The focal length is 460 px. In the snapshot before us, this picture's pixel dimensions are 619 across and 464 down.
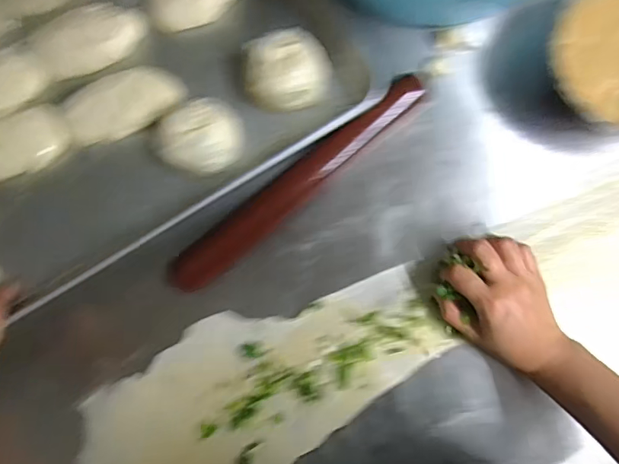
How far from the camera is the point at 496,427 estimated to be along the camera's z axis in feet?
1.480

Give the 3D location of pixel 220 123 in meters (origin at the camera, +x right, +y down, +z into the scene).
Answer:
(-0.089, -0.108, 0.456)

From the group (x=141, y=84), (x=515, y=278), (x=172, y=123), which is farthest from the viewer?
(x=141, y=84)

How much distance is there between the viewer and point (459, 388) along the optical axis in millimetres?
450

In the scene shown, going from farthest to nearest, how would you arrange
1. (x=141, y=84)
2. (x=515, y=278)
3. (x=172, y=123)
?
(x=141, y=84) > (x=172, y=123) > (x=515, y=278)

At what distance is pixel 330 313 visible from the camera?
0.468m

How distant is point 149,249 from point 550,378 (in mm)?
396

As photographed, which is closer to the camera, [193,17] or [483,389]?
[483,389]

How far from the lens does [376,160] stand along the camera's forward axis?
1.551ft

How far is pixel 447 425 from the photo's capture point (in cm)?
44.9

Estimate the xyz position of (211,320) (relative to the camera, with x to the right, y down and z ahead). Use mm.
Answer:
(-104, 94, 483)

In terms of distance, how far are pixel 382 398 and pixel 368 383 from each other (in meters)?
0.020

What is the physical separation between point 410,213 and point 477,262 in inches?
3.47

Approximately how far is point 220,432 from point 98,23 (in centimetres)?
46.3

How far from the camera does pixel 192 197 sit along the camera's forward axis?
1.679ft

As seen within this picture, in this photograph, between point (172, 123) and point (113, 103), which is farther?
point (113, 103)

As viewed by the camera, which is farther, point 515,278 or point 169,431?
point 169,431

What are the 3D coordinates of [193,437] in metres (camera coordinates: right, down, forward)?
(-0.119, 0.211, 0.470)

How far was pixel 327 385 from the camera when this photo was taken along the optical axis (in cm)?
45.9

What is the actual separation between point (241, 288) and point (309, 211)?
10.7cm

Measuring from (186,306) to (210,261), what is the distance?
0.179 feet

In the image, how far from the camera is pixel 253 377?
46.7 cm

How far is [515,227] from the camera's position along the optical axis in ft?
1.587
